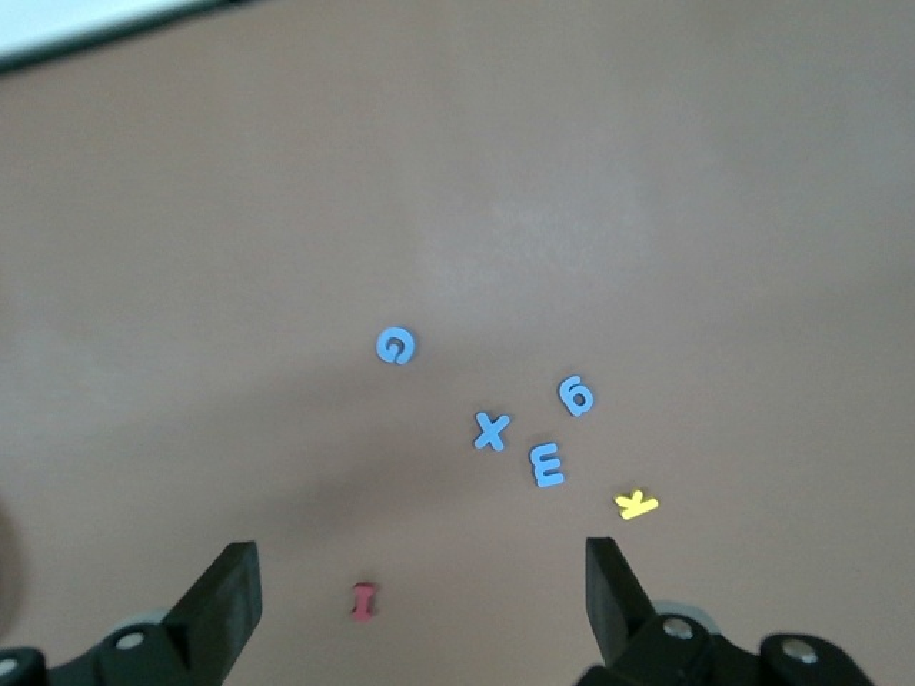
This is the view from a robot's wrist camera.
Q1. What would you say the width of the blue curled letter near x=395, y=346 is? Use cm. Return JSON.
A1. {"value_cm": 3.4}

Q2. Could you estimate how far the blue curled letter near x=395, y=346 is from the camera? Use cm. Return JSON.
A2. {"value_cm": 48.7}

